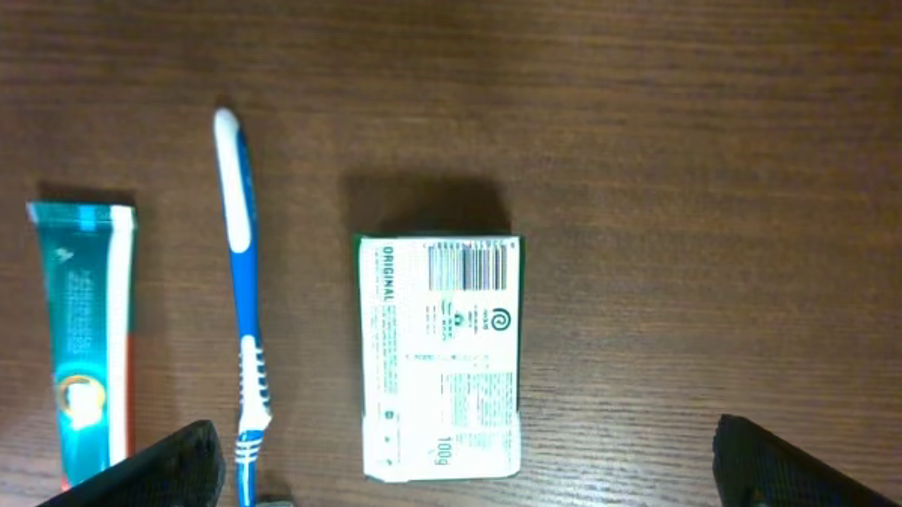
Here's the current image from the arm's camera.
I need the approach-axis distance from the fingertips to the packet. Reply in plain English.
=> I'd say 66 millimetres.
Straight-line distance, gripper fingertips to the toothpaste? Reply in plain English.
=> My estimate: 153 millimetres.
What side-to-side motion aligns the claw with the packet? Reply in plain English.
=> 6 millimetres to the left or so.
